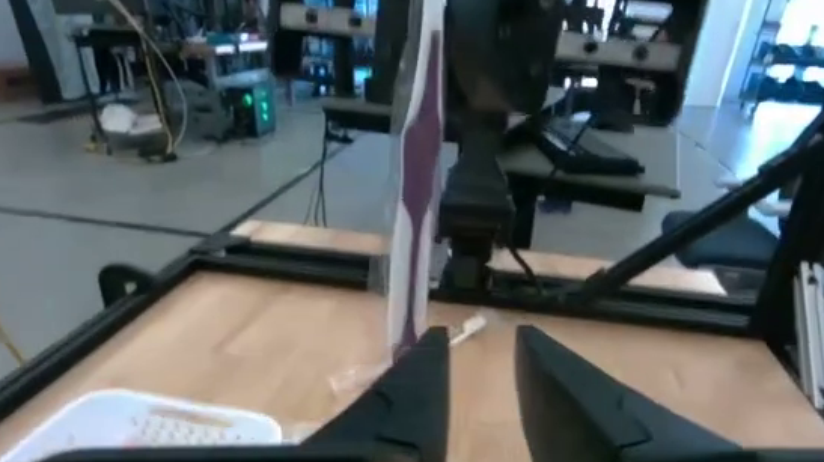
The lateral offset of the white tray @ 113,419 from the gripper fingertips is 23 centimetres left.
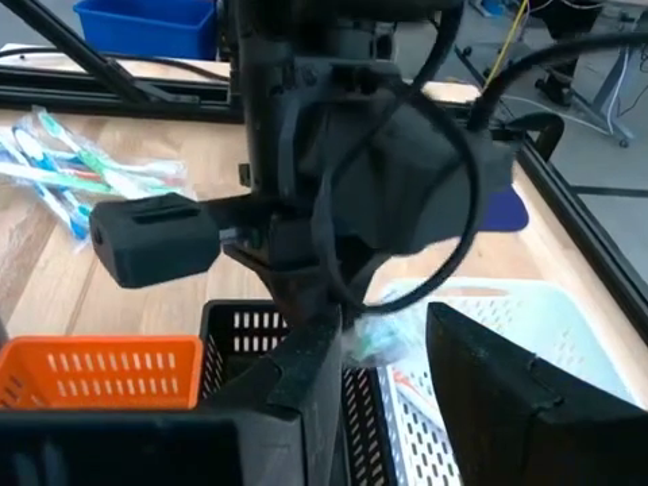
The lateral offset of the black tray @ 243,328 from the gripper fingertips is 8 centimetres left.
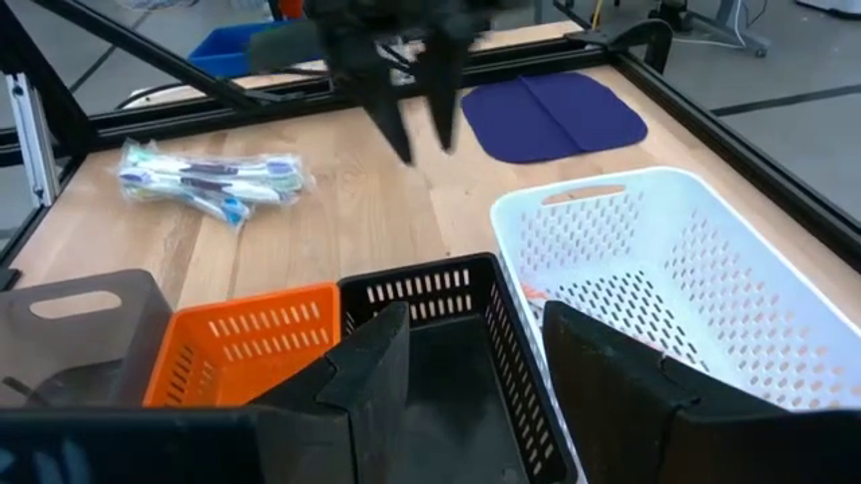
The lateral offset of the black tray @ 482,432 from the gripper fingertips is 2 centimetres right.
